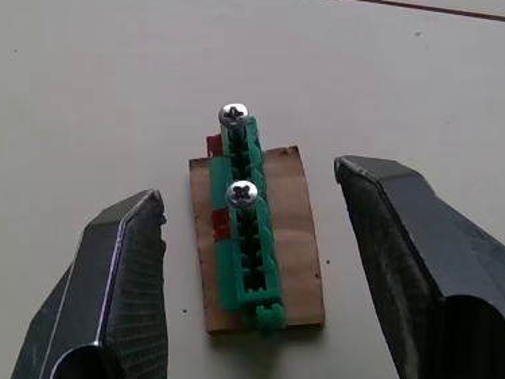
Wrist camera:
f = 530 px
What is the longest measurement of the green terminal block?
In the real world, the longest dimension of the green terminal block is about 5 cm.

